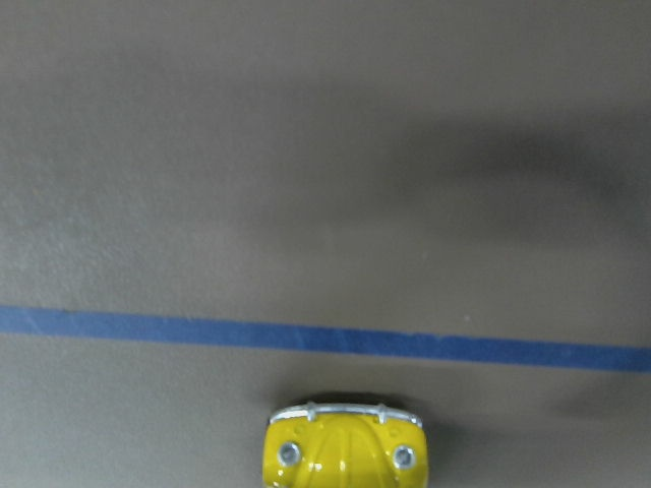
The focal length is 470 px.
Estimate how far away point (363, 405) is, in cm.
13.4
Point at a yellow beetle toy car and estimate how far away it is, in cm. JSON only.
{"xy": [319, 444], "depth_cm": 13.0}
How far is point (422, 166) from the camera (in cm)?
9.4
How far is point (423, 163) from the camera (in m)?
0.09
